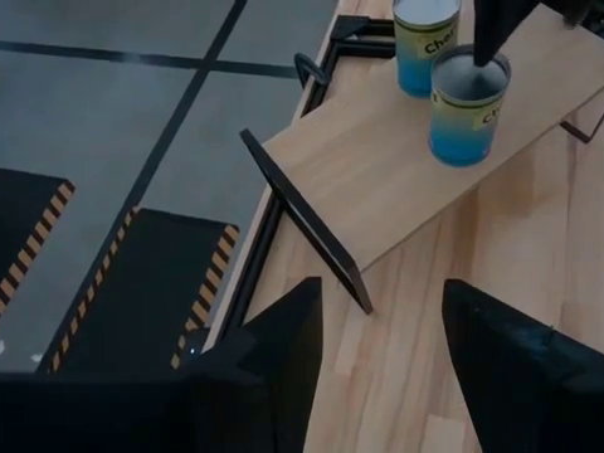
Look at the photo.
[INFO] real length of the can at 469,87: 98 mm
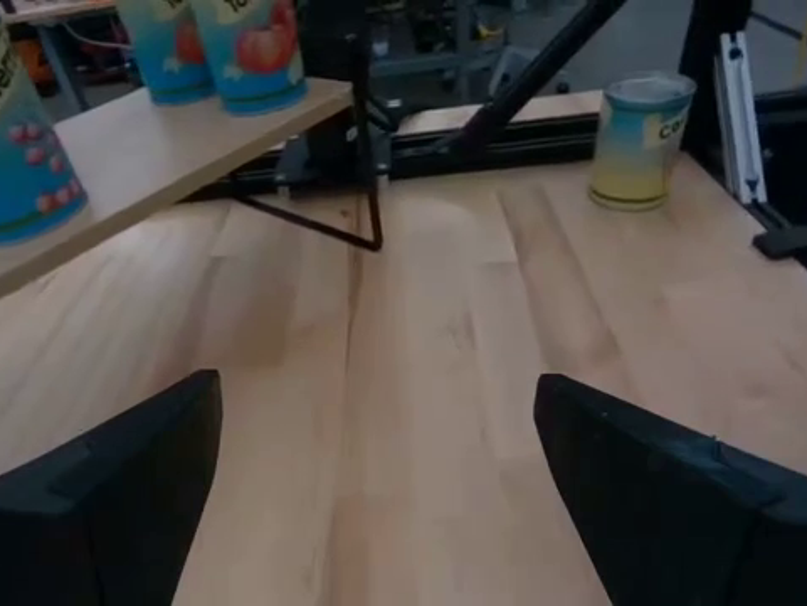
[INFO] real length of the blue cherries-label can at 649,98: 112 mm
